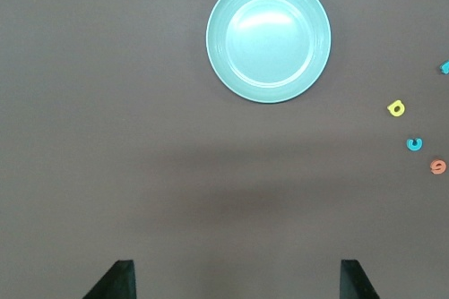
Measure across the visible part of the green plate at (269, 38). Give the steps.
True span ≈ 19.6 cm
Edges: (206, 38), (330, 38)
Span in pixels = 330 − 206 = 124 px
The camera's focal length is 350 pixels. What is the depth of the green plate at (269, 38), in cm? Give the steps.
Distance from the camera = focal length × true span ÷ span in pixels = 350 × 19.6 ÷ 124 = 55.3 cm
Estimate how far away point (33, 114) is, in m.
0.590
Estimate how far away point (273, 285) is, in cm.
66.8
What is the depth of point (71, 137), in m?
0.600
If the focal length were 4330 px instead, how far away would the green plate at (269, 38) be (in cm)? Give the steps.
Distance from the camera = focal length × true span ÷ span in pixels = 4330 × 19.6 ÷ 124 = 684.4 cm
